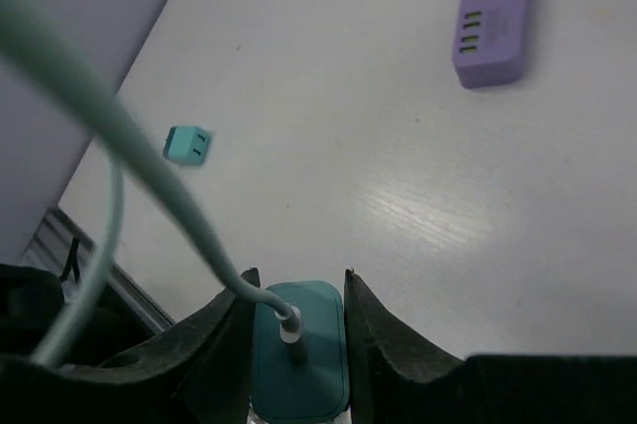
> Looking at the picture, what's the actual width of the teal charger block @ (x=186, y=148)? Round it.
Probably around 5 cm.
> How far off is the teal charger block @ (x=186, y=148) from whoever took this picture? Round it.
Looks like 50 cm.
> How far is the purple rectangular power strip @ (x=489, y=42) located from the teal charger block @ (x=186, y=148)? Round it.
They're about 33 cm apart.
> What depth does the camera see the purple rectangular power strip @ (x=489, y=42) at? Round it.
Somewhere near 33 cm.
